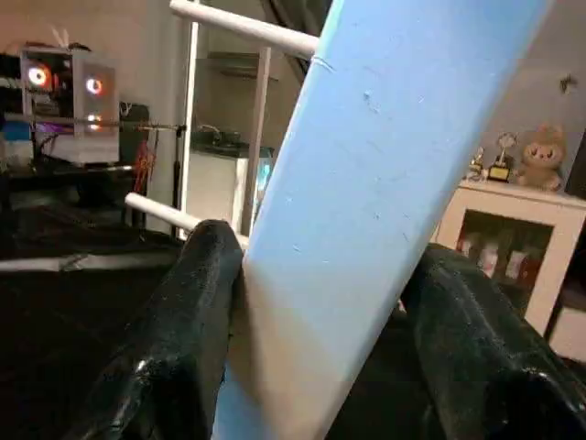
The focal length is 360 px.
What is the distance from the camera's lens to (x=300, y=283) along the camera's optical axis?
8.9 centimetres

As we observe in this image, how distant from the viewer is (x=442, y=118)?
0.259 ft

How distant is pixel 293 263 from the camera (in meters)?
0.089

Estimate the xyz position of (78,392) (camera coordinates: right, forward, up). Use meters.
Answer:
(-0.213, 0.354, -0.170)

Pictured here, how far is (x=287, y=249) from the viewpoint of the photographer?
0.089 meters

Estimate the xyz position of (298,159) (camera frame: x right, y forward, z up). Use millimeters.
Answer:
(2, 88, 15)

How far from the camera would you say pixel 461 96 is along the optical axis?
0.078 metres

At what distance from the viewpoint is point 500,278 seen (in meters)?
1.064

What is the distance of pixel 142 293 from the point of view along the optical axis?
0.553 metres

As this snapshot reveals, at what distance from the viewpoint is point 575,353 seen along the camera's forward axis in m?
0.973
